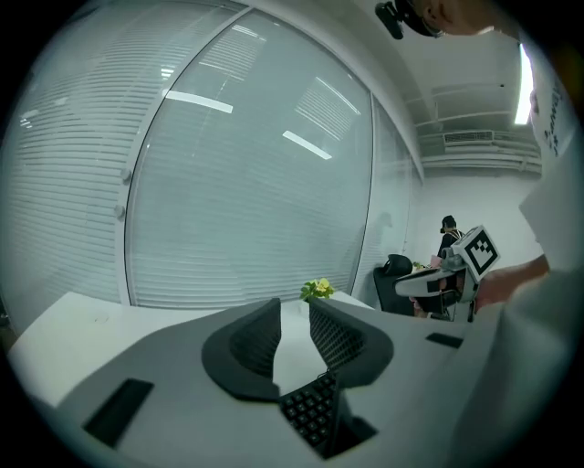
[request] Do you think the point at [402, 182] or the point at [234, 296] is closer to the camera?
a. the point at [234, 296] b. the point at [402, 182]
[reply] a.
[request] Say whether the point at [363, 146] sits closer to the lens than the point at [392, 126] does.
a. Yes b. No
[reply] a.
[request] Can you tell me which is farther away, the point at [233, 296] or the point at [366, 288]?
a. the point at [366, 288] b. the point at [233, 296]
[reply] a.
